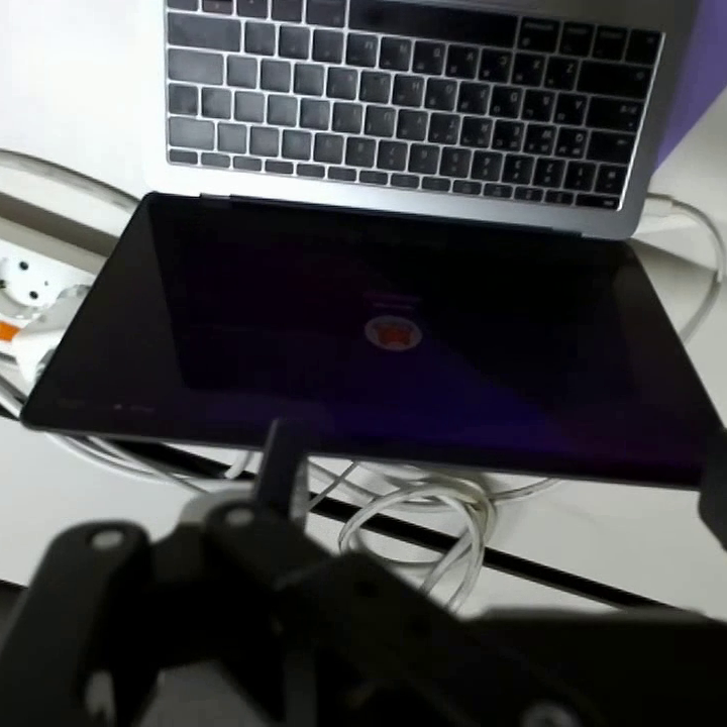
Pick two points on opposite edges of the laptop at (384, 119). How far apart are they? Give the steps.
True size ≈ 29.8 cm
Opposite edges: (154, 119), (665, 119)
Size in the image = 665 − 154 = 511 px
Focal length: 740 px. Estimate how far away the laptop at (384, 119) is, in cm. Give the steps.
Distance from the camera = focal length × true size ÷ size in the image = 740 × 29.8 ÷ 511 = 43.2 cm
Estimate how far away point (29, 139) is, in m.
0.447
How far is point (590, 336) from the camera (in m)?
0.382
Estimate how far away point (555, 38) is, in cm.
41.5
